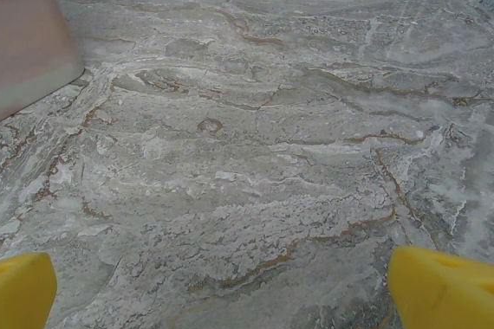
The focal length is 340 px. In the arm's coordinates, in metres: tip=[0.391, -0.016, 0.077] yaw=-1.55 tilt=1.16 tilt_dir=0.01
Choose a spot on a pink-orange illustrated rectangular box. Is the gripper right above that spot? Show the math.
Pink-orange illustrated rectangular box: at (7, 53)
Where the gripper would land: (221, 316)
Gap right in the picture ≈ -0.116 m
Gap up in the picture ≈ 0.123 m
Picture right, in the arm's axes = (cos(yaw), sin(yaw)) = (cos(-1.55), sin(-1.55)) = (0.021, -1.000)
Picture up, in the arm's axes = (-sin(yaw), cos(yaw)) = (1.000, 0.021)
Move = gap right · picture right + gap up · picture up = -0.116 · (0.021, -1.000) + 0.123 · (1.000, 0.021) = (0.121, 0.119) m
New position = tip + move = (0.391, -0.016) + (0.121, 0.119) = (0.512, 0.103) m
Length of the move = √(0.121² + 0.119²) = 0.170 m
Lined up (within 0.02 m)? 0.170 ≥ 0.02, so no
